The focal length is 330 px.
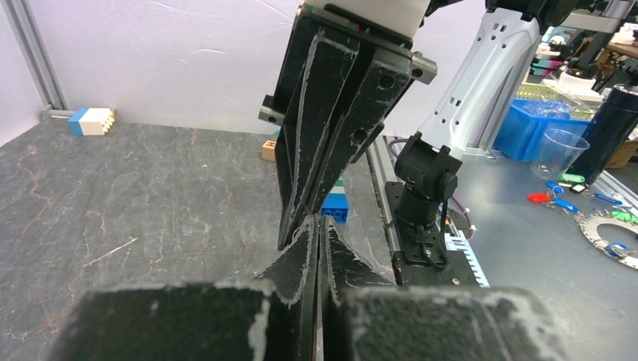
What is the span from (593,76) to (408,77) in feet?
4.691

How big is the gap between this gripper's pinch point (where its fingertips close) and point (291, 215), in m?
0.040

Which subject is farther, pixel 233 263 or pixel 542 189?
pixel 542 189

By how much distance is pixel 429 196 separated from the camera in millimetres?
473

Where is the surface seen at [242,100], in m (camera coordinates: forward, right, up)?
(0.749, -0.188, 0.187)

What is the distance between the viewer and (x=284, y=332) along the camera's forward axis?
0.149ft

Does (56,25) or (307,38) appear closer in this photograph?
(307,38)

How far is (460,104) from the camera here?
437mm

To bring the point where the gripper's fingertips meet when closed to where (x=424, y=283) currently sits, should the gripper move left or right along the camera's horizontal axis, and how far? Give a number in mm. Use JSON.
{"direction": "right", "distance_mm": 141}

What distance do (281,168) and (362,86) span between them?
0.086 m

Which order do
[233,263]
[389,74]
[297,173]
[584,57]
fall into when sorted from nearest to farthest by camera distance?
[389,74]
[297,173]
[233,263]
[584,57]

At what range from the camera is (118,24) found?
65.3 centimetres

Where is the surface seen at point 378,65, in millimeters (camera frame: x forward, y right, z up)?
(152, 25, 54)

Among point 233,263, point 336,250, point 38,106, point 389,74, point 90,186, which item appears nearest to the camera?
point 336,250

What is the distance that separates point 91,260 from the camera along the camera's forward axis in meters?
0.421

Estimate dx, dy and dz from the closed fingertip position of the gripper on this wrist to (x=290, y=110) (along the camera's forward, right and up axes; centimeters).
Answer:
(4.9, -1.8, 6.2)

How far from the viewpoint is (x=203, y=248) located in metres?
0.459

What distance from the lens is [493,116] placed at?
76.2cm

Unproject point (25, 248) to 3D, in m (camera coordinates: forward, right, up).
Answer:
(0.423, -0.392, -0.088)

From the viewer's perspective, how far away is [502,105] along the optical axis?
0.744 m

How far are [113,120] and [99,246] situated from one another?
1.274ft

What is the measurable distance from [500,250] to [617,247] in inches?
8.55

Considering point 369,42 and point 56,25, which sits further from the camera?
point 56,25

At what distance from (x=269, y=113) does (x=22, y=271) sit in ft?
1.343

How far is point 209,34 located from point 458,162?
54.9cm

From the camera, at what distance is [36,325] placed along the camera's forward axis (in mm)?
347

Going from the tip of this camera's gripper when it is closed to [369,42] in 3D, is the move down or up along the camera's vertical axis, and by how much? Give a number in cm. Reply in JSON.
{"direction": "up", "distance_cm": 8.5}
